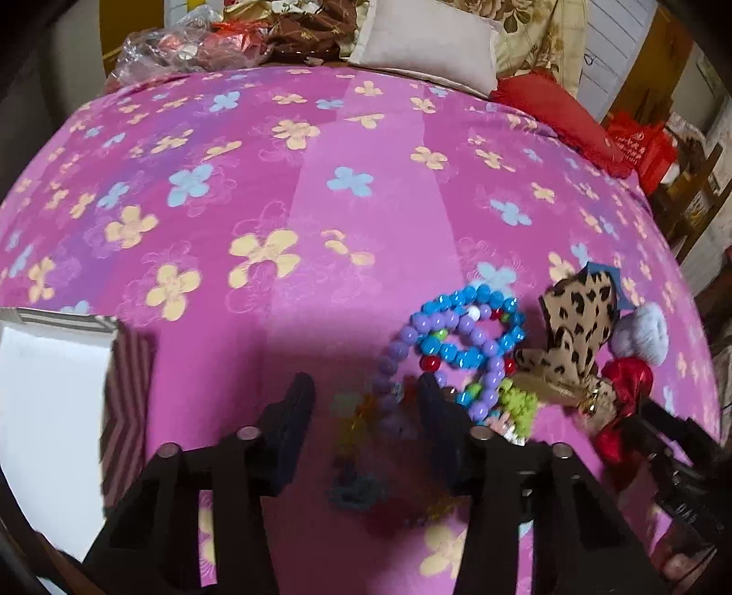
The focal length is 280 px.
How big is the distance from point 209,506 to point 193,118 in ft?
1.24

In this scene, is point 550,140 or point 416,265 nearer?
point 416,265

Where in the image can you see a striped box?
(122, 394)

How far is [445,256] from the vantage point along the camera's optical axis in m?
0.18

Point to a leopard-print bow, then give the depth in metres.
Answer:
[576,329], 0.116 metres

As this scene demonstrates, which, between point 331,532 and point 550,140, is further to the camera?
point 550,140

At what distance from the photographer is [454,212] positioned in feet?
0.67

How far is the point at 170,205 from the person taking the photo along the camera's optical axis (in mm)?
164

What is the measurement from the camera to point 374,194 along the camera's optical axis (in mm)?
198

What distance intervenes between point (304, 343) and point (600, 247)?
338 millimetres

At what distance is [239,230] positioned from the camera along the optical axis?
6.40 inches

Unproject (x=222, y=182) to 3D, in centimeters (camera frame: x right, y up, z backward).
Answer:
(-11.1, 9.6, -18.1)

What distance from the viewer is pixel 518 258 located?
7.65 inches

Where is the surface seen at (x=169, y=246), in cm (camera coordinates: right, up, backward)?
(-13.0, 4.0, -14.9)

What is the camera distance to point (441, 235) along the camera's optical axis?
0.19m

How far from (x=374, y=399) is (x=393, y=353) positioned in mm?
25

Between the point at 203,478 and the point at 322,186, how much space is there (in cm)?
19.3

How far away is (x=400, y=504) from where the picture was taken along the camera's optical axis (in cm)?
10.6

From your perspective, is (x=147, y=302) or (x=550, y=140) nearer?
(x=147, y=302)
